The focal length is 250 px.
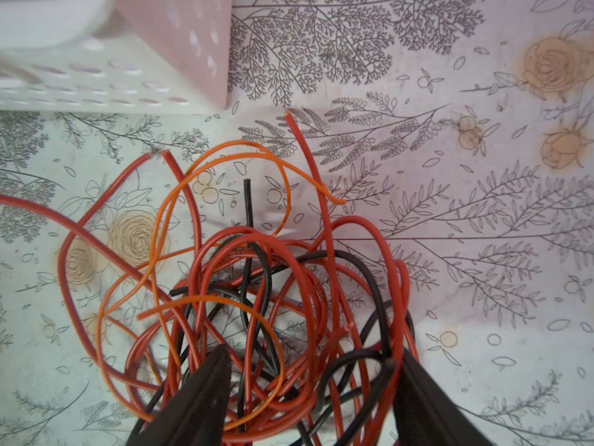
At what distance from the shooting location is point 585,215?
11.7cm

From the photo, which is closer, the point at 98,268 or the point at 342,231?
the point at 342,231

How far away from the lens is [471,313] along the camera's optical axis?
125 mm

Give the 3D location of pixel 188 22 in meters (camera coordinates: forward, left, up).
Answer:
(0.095, 0.041, 0.071)

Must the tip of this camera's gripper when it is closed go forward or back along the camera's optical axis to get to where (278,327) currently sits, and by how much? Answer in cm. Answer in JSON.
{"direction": "forward", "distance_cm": 4.4}

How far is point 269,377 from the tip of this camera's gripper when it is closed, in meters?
0.05

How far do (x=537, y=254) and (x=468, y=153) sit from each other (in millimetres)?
59

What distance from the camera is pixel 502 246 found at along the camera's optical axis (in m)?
0.12

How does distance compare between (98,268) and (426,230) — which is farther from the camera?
(98,268)

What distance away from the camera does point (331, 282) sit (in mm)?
112

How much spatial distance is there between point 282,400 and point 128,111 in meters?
0.16

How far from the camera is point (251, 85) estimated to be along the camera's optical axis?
0.14 m

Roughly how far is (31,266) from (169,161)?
109mm

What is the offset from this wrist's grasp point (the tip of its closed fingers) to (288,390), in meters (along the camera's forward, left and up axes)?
(0.027, 0.008, -0.028)

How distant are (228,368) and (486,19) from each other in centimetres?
19.5

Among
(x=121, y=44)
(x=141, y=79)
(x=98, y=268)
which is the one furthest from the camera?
(x=98, y=268)

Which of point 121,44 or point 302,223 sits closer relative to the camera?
point 121,44

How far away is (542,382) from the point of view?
0.12 metres

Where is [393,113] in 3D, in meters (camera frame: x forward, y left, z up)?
(0.129, -0.051, 0.054)

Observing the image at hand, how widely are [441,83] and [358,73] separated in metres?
0.04

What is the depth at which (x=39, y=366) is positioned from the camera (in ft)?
0.53

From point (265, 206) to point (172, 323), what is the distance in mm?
75

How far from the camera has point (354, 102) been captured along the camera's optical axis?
0.431ft

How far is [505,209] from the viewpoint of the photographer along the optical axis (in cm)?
12.2

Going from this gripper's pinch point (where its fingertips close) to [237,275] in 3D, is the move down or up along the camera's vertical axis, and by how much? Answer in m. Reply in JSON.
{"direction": "up", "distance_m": 0.021}

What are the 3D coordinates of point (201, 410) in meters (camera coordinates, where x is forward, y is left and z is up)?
(0.073, 0.027, -0.049)

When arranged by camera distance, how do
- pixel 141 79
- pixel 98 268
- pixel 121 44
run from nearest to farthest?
pixel 121 44
pixel 141 79
pixel 98 268
